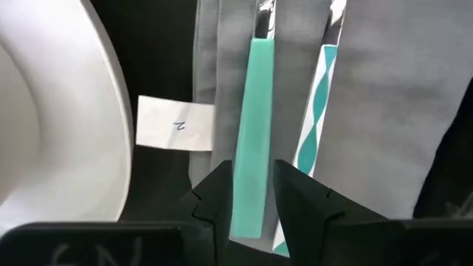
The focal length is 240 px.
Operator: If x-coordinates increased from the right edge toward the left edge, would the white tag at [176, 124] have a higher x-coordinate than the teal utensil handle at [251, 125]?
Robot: yes
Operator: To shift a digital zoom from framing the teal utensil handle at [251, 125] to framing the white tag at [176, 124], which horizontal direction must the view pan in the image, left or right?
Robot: left
